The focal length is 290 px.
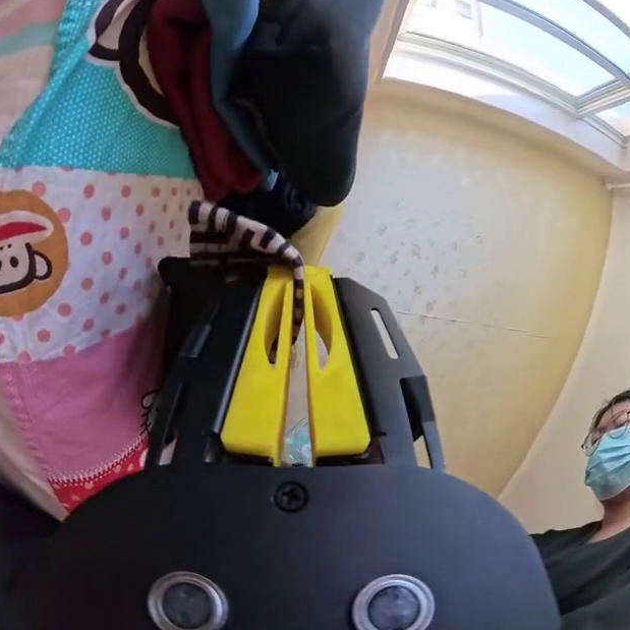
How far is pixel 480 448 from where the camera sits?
7.921 feet

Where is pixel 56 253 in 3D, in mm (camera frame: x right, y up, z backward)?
(-215, 43, -176)

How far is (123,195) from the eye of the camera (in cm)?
22.6

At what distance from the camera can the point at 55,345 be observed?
198 mm

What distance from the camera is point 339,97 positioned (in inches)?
8.76

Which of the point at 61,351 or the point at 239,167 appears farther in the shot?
the point at 239,167

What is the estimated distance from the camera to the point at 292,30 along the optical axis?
0.566 ft

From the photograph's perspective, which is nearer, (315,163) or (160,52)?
(160,52)

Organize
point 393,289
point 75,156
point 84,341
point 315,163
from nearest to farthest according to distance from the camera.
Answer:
point 75,156 < point 84,341 < point 315,163 < point 393,289

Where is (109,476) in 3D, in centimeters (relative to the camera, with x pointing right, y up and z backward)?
(-25.0, -21.2, -27.6)

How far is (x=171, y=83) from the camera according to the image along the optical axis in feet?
0.704

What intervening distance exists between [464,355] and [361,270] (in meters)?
1.099

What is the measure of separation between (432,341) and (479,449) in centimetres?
136.9

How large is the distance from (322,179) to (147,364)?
1.075ft

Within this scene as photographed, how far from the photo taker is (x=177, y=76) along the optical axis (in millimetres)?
210

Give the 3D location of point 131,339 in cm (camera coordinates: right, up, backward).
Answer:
(-20.9, -3.4, -29.1)

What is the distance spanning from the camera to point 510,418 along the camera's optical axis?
7.539 feet

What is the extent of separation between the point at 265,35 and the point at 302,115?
9.1 cm

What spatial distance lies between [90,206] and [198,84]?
0.555 feet

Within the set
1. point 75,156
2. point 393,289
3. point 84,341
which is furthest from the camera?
point 393,289

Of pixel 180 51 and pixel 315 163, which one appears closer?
pixel 180 51

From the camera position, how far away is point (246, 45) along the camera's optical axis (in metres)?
0.184

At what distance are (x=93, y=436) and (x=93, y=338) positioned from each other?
0.117 m
